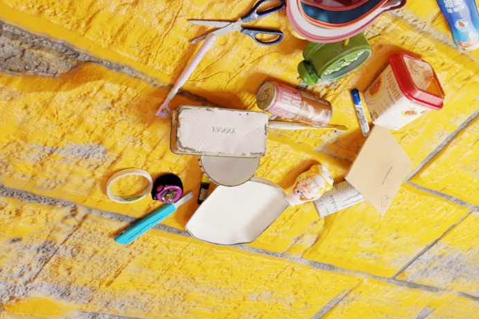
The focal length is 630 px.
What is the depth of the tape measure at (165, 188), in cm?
122.5
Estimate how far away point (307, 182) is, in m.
1.323
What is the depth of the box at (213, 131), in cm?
111.9
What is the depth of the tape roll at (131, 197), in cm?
120.1
